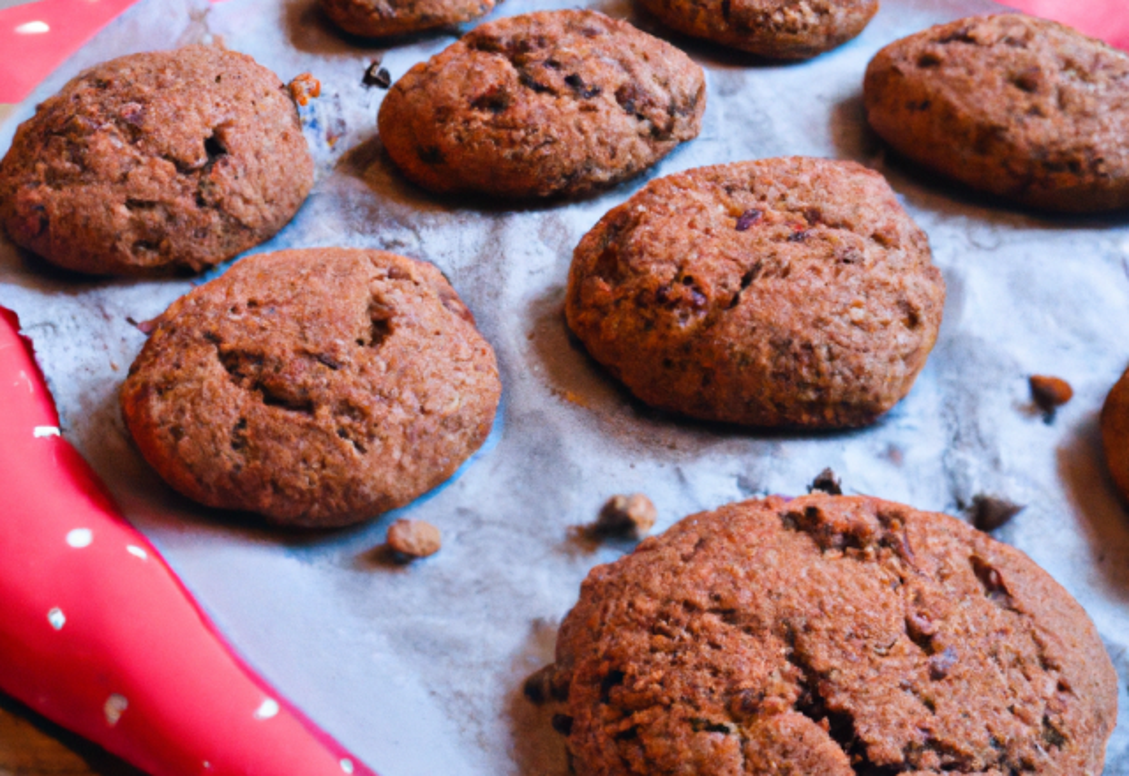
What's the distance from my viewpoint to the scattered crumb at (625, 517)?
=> Around 20.6 cm.
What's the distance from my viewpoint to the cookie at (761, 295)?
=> Around 21.3 cm.
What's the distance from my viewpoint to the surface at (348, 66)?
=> Around 26.8 cm.
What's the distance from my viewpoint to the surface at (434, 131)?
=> Around 24.4 cm.
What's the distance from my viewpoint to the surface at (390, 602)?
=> Around 19.9 cm.
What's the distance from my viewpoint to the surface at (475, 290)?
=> Around 23.8 cm.
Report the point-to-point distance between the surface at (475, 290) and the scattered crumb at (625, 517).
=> My estimate is 5.6 cm.
